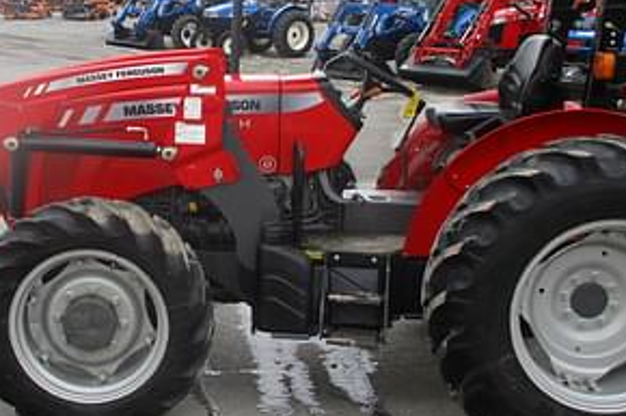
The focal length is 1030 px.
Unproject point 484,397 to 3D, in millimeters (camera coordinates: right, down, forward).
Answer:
(616, 688, 3892)

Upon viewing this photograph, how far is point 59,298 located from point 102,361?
308 millimetres

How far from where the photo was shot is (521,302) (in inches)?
156

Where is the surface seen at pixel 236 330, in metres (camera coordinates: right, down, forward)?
(-0.41, 0.65, 5.46)

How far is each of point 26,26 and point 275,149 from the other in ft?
105

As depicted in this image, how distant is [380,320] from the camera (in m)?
4.28

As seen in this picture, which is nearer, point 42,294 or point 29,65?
point 42,294

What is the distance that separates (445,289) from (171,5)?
23803mm

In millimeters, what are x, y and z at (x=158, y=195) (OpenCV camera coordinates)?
(-672, -55, 4465)

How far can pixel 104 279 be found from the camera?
3.97 metres

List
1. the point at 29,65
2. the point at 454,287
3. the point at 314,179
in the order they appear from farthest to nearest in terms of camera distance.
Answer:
1. the point at 29,65
2. the point at 314,179
3. the point at 454,287

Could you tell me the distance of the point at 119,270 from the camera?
3969 millimetres

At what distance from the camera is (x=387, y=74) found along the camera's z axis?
4642mm

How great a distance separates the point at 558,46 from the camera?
443 cm

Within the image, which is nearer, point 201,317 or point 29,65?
point 201,317

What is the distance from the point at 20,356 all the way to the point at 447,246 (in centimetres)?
167

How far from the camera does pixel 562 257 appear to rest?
13.3 ft

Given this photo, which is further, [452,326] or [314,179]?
[314,179]

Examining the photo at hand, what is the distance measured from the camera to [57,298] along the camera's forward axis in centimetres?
396

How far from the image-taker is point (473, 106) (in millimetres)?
4890

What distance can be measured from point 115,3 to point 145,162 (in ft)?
123

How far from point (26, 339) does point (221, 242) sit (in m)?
0.93

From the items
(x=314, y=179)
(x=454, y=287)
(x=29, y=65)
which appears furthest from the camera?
(x=29, y=65)
